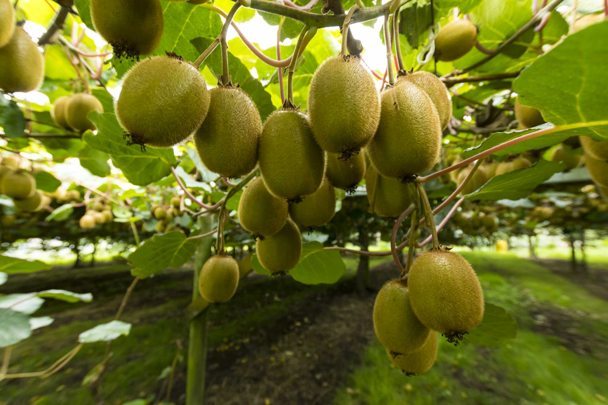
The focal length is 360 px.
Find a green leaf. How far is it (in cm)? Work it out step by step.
Pixel: (516, 182)
Opposite edges: (470, 199), (562, 165)
Span in the image = sqrt((562 - 470)**2 + (199 - 165)**2) = 98 px
True span ~ 9.2 cm
Distance = focal length * true span / span in the image = 360 * 9.2 / 98 = 33.8 cm
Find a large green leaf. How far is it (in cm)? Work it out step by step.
Pixel: (129, 155)
Opposite edges: (87, 116), (165, 175)
Span in the image = sqrt((165 - 87)**2 + (175 - 116)**2) = 98 px
True span ~ 10.4 cm
Distance = focal length * true span / span in the image = 360 * 10.4 / 98 = 38.2 cm
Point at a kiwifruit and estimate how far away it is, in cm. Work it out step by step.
Pixel: (345, 106)
Opposite edges: (342, 55), (345, 158)
Span in the image = sqrt((345 - 342)**2 + (158 - 55)**2) = 103 px
True span ~ 6.2 cm
Distance = focal length * true span / span in the image = 360 * 6.2 / 103 = 21.7 cm
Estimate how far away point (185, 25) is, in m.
0.28
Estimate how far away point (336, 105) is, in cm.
21.5
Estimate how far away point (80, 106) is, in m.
0.49
